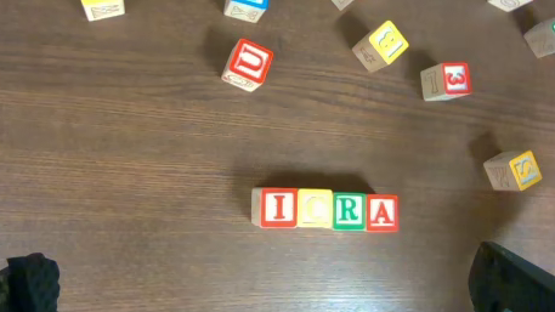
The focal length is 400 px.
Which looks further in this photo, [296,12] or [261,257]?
[296,12]

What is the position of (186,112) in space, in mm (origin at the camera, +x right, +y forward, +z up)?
(-77, 325, 37)

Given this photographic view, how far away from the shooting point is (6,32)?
0.284 metres

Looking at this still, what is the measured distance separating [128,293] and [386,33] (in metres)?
0.308

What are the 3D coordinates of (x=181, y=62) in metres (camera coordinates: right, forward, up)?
(-0.081, 0.325, 0.079)

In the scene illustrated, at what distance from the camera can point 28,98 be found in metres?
0.287

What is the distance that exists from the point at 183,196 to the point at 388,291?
0.207 metres

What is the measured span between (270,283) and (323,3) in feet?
0.852

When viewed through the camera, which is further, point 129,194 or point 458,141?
point 458,141

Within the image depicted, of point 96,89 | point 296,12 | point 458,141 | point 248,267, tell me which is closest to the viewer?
point 96,89

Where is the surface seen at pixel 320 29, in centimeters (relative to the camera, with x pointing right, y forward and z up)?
(3.9, 36.8, 11.9)

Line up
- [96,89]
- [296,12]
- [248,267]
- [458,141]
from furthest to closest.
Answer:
[458,141] → [296,12] → [248,267] → [96,89]

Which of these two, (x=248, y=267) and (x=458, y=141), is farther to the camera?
(x=458, y=141)

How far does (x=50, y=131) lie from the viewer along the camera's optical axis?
0.955ft

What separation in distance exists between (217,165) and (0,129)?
16.7 cm

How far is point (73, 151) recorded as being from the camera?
296mm

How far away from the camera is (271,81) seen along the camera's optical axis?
35.0 cm

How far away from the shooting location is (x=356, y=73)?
1.237 ft

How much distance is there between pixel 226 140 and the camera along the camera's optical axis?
0.334m

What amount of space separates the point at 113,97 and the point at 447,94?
29.5cm

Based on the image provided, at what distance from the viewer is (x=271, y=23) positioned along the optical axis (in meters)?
0.353

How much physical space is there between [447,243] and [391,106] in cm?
14.4

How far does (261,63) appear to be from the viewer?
31.5 cm
